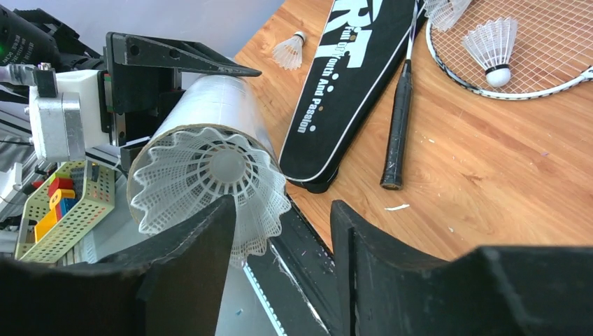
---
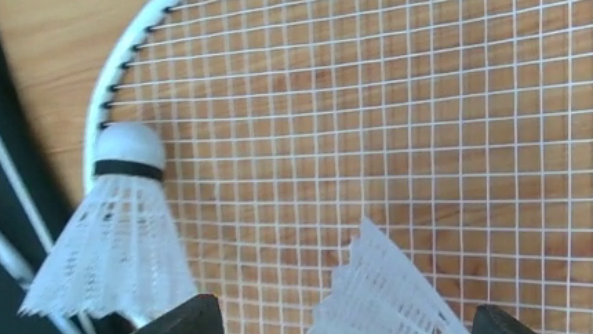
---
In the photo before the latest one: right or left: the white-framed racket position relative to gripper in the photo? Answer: right
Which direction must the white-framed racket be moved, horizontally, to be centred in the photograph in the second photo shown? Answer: left
